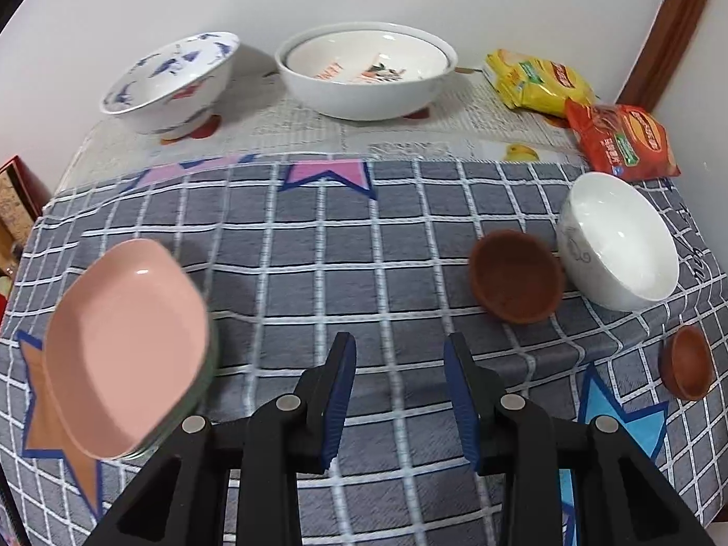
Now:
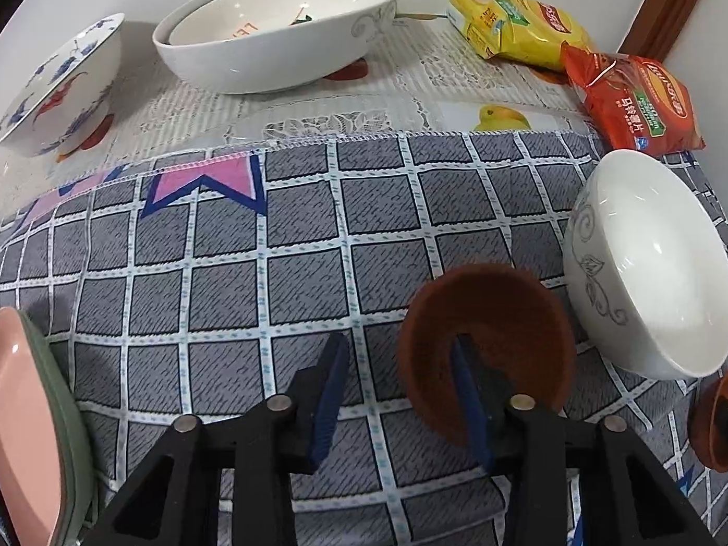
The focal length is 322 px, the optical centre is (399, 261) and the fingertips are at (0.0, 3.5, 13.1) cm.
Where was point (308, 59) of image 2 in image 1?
[399, 104]
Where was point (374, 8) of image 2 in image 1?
[444, 74]
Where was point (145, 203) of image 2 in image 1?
[282, 182]
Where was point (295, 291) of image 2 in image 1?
[398, 244]
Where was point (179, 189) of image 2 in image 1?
[309, 176]
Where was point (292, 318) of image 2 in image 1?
[397, 258]
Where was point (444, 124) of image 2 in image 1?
[484, 155]
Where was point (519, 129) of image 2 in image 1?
[532, 161]
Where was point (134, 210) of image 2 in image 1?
[273, 185]
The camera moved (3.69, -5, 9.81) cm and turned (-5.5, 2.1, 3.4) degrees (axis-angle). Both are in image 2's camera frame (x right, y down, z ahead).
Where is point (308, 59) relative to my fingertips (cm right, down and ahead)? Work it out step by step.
Same point in image 1: (399, 104)
Lens distortion: too large to triangulate
Estimated depth ≈ 16.3 cm
Right of the camera ≈ -5.5 cm
Down from the camera ≈ -12.3 cm
From the fingertips = (right, down, depth) - fingertips = (-5.5, -12.3, 16.3) - (0.0, 3.5, 13.1) = (-5.5, -15.8, 3.2) cm
If I closed now, would that point be between the fingertips? no
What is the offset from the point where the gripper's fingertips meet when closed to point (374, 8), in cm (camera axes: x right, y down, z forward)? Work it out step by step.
Same point in image 1: (444, 74)
Lens distortion: too large to triangulate
Estimated depth ≈ 15.1 cm
Right of the camera ≈ -1.5 cm
Down from the camera ≈ -15.5 cm
From the fingertips = (right, down, depth) - fingertips = (-1.5, -15.5, 15.1) - (0.0, 3.5, 13.1) = (-1.5, -19.0, 2.0) cm
If I closed now, would that point be between the fingertips? no
